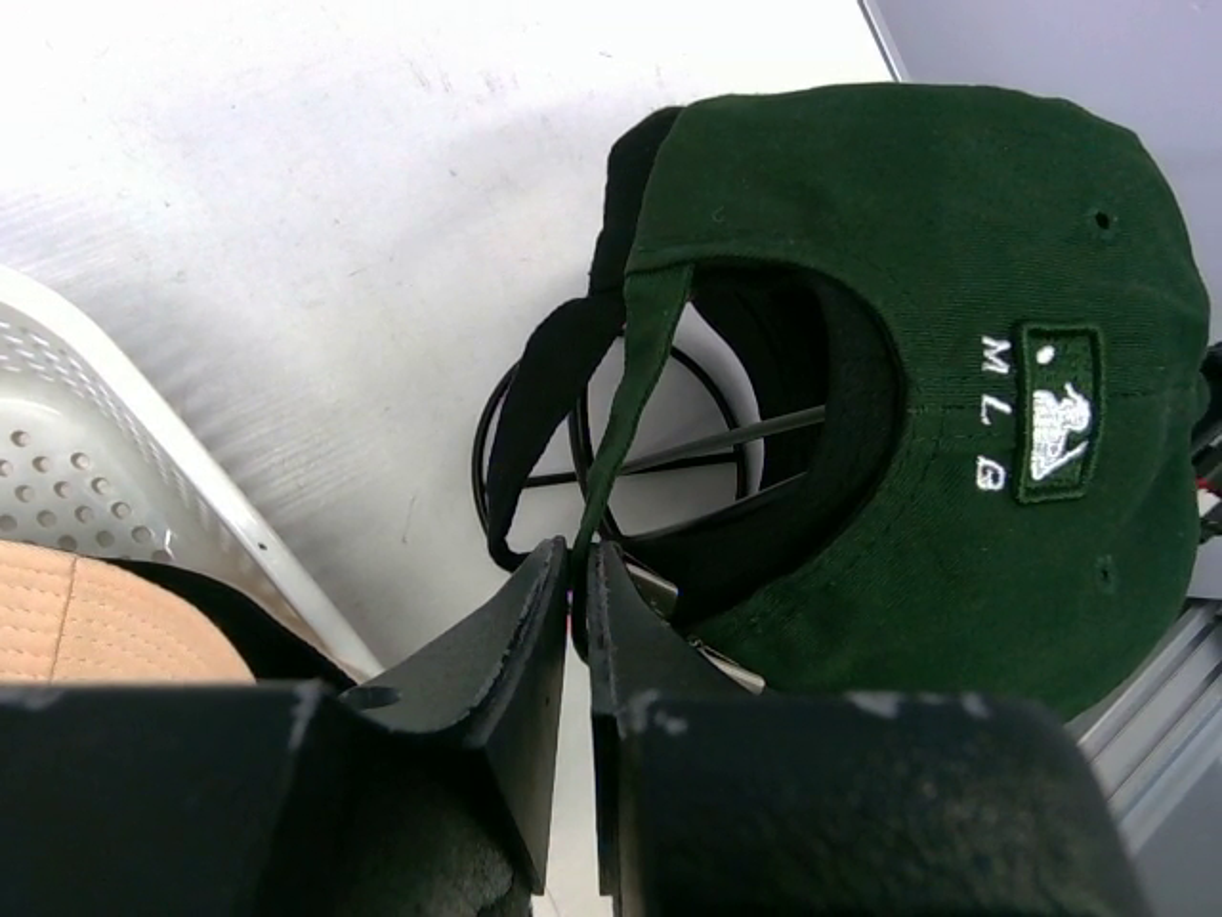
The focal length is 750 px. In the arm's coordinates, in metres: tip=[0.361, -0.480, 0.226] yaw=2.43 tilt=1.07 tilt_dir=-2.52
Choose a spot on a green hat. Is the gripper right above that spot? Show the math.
Green hat: pixel (986, 526)
Spot straight below the gripper: (425, 559)
Offset right in the picture ≈ 0.068 m
Offset up in the picture ≈ 0.005 m
Picture right, in the arm's axes = (cos(yaw), sin(yaw)) = (cos(2.43), sin(2.43)) = (-0.757, 0.653)
Picture up, in the arm's axes = (-sin(yaw), cos(yaw)) = (-0.653, -0.757)
Move = offset right * picture right + offset up * picture up = 0.068 * (-0.757, 0.653) + 0.005 * (-0.653, -0.757) = (-0.055, 0.041) m
New position = tip + move = (0.361, -0.480) + (-0.055, 0.041) = (0.306, -0.439) m
Distance to move = sqrt((-0.055)^2 + 0.041^2) = 0.069 m
Lined up (within 0.02 m)? 0.069 >= 0.02, so no
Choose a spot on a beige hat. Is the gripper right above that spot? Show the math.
Beige hat: pixel (83, 619)
Spot straight below the gripper: (425, 559)
Offset right in the picture ≈ -0.107 m
Offset up in the picture ≈ -0.018 m
Picture right, in the arm's axes = (cos(yaw), sin(yaw)) = (cos(2.43), sin(2.43)) = (-0.757, 0.653)
Picture up, in the arm's axes = (-sin(yaw), cos(yaw)) = (-0.653, -0.757)
Move = offset right * picture right + offset up * picture up = -0.107 * (-0.757, 0.653) + (-0.018) * (-0.653, -0.757) = (0.093, -0.056) m
New position = tip + move = (0.361, -0.480) + (0.093, -0.056) = (0.454, -0.536) m
Distance to move = sqrt(0.093^2 + (-0.056)^2) = 0.109 m
Lined up (within 0.02 m)? 0.109 >= 0.02, so no
